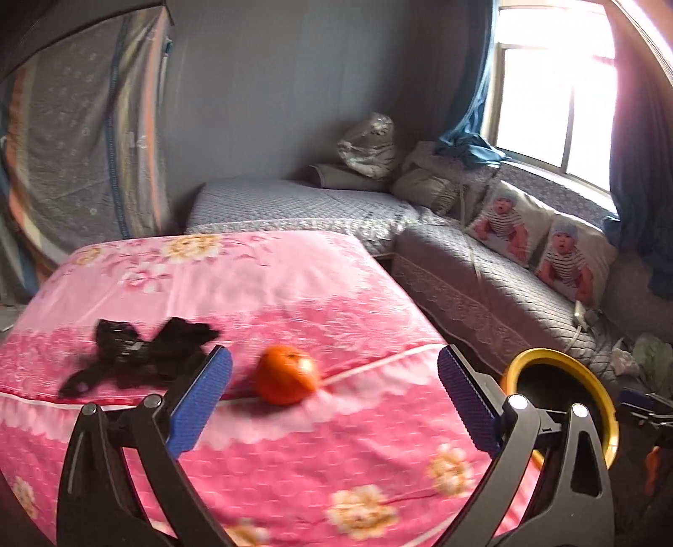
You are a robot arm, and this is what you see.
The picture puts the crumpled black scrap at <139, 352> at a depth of 19.7 centimetres.
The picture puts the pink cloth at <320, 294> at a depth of 36.4 centimetres.
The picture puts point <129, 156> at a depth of 86.5 centimetres.
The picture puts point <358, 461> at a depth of 16.8 centimetres.
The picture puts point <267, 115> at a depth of 152.7 centimetres.
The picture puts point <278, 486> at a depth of 14.2 centimetres.
